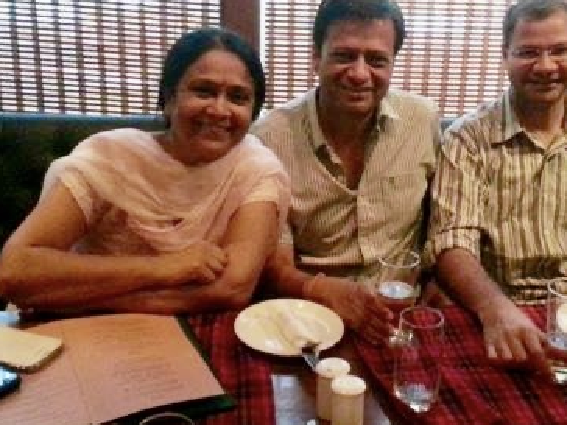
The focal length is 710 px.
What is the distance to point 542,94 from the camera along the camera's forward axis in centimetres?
191

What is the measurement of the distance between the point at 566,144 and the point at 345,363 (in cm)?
117

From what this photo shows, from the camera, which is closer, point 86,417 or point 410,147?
point 86,417

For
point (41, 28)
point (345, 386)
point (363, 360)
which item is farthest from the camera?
point (41, 28)

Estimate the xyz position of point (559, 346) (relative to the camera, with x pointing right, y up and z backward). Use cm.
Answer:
(49, -24, -125)

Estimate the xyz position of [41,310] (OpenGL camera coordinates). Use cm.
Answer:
(-47, -19, -148)

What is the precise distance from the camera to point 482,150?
1.99 m

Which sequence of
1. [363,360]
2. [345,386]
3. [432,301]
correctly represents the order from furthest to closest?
[432,301], [363,360], [345,386]

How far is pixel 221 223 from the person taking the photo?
5.66ft

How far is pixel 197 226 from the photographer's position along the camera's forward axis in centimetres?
173

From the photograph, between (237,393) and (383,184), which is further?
(383,184)

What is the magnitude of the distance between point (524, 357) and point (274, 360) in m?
0.44

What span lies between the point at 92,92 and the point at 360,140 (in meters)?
1.08

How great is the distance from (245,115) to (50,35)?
114 cm

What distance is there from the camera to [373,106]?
1.97 meters

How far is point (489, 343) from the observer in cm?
131

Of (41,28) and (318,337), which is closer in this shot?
(318,337)

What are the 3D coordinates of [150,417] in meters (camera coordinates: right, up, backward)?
(-0.18, -0.28, -1.03)

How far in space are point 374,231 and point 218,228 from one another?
0.49 metres

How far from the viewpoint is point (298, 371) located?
127 cm

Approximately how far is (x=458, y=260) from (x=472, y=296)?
233 mm

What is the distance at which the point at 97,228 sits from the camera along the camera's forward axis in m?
1.77

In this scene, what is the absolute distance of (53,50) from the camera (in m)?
2.55
